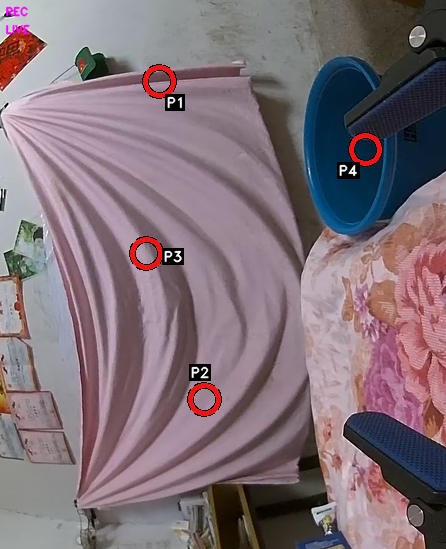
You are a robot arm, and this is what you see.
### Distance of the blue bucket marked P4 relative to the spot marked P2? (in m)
about 1.07m

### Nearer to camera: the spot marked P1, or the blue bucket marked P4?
the blue bucket marked P4

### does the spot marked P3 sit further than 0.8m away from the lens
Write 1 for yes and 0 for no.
1

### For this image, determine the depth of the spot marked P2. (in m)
about 1.23m

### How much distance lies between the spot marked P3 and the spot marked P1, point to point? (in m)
about 0.70m

